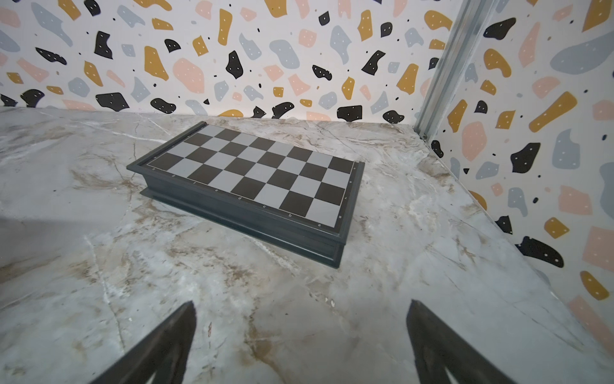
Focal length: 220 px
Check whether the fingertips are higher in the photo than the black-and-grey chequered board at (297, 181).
No.
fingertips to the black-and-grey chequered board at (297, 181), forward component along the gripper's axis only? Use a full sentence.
The forward distance from the fingertips along the tool axis to the black-and-grey chequered board at (297, 181) is 15.7 centimeters.
